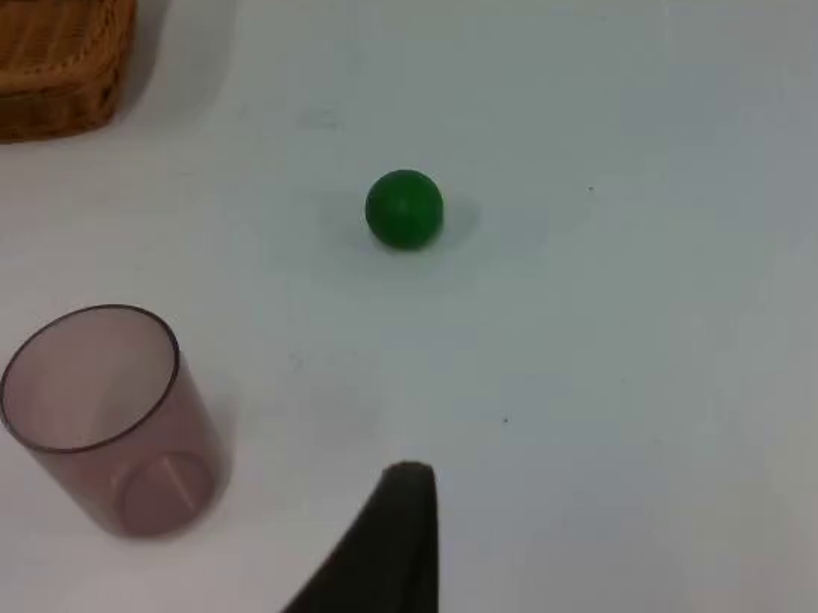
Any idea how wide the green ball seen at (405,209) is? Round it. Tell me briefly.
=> To fit around the green ball seen at (405,209), the fingers should spread 0.04 metres.
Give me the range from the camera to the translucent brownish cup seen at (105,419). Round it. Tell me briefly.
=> The translucent brownish cup seen at (105,419) has a depth from the camera of 0.41 metres.
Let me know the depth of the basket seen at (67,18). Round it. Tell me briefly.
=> The camera is separated from the basket seen at (67,18) by 0.68 metres.
